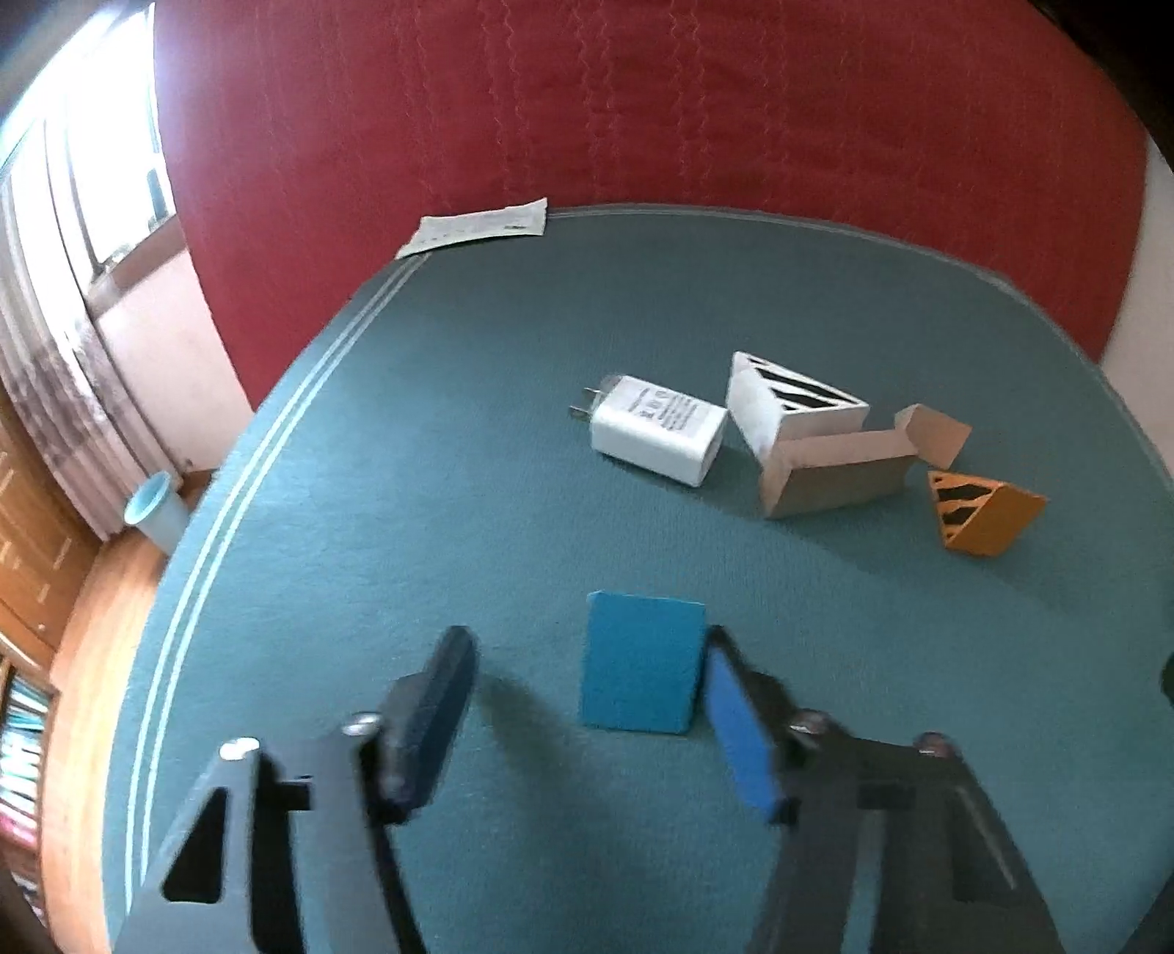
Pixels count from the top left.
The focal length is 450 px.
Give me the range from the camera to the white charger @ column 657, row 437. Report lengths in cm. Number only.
15
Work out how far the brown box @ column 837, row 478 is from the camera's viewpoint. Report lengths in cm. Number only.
13
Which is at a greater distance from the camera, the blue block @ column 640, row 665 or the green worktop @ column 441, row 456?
green worktop
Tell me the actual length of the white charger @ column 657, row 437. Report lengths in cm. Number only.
5
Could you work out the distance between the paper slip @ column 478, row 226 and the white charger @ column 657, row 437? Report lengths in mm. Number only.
361
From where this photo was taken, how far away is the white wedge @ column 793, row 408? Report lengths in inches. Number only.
6
